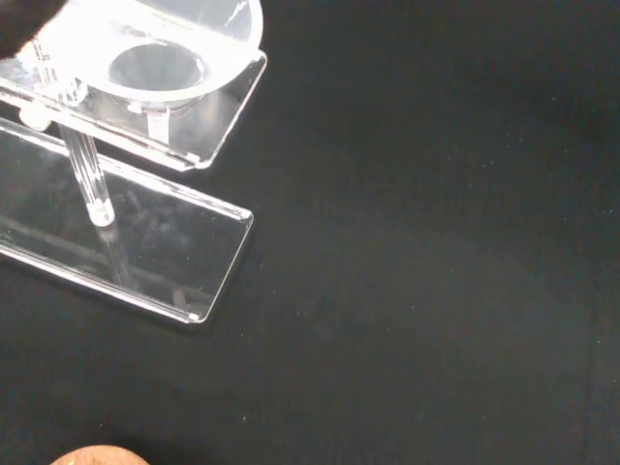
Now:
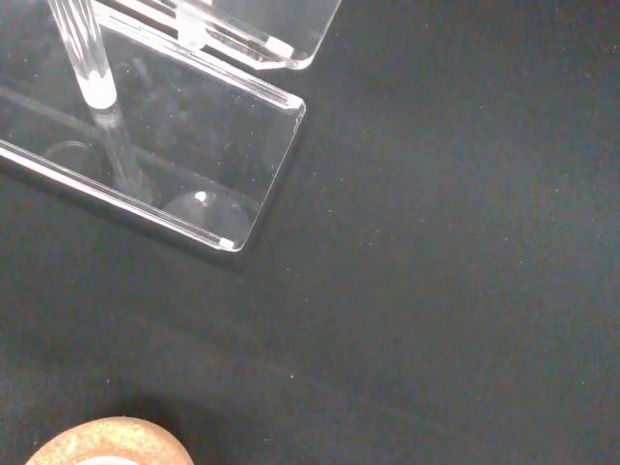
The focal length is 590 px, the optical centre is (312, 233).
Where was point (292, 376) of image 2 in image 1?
[245, 418]
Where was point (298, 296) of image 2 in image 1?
[250, 356]
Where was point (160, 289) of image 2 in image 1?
[142, 354]
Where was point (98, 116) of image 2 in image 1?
[101, 233]
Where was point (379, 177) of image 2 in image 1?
[311, 264]
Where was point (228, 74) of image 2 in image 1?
[195, 197]
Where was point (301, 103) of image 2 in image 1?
[250, 214]
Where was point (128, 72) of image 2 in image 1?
[123, 200]
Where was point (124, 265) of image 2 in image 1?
[115, 338]
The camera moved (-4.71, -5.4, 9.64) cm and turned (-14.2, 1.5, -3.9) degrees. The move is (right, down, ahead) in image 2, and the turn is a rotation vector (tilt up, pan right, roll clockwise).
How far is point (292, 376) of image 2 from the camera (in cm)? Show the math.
Match in image 1: (245, 418)
Lens distortion: small
With the camera's turn undone = (245, 418) rotated by (14.2, -1.5, 3.9) degrees = (225, 261)
Parallax in y = 261 - 376 = -115 px
Pixels from centre = 261 - 233 = 28 px
Depth = (focal length * move down - pixels from centre * move ahead) / parallax = (590 * (-5.4) - 28 * 9.64) / (-115) = (-3186 - 269.92) / (-115) = -3455.92 / (-115) = 30.1 cm
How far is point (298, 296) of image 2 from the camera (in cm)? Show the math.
Match in image 1: (250, 356)
Lens distortion: small
With the camera's turn undone = (250, 356) rotated by (14.2, -1.5, 3.9) degrees = (232, 203)
Parallax in y = 203 - 296 = -93 px
Pixels from centre = 203 - 233 = -30 px
Depth = (focal length * move down - pixels from centre * move ahead) / parallax = (590 * (-5.4) - (-30) * 9.64) / (-93) = (-3186 - (-289.2)) / (-93) = -2896.8 / (-93) = 31.1 cm
